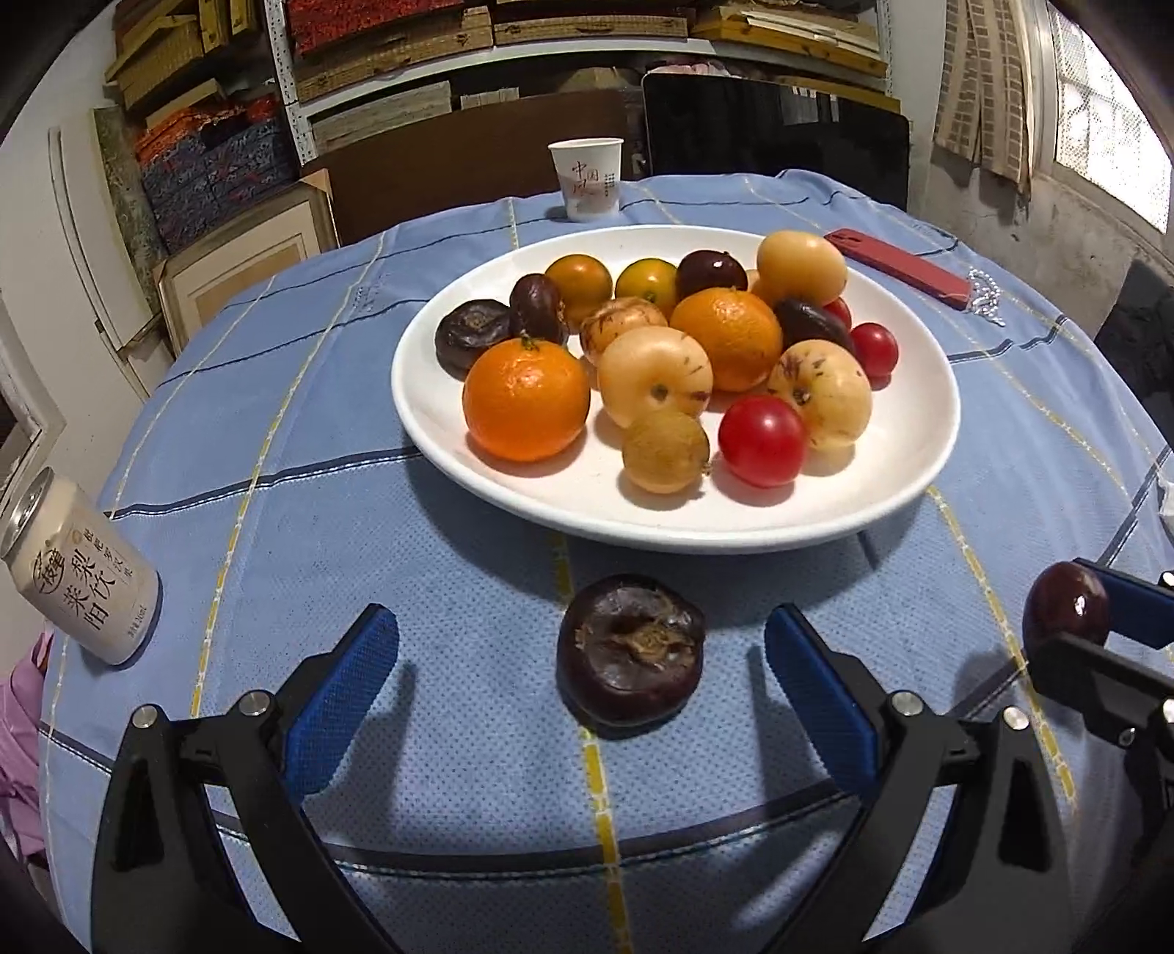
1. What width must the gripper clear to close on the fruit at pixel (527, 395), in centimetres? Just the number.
4.3
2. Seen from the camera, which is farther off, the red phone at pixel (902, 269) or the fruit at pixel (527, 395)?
red phone
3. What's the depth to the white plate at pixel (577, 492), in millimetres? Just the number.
153
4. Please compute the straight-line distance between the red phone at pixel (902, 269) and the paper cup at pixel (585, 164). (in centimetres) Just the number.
30.1
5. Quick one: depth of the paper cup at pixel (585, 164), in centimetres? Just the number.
34.1
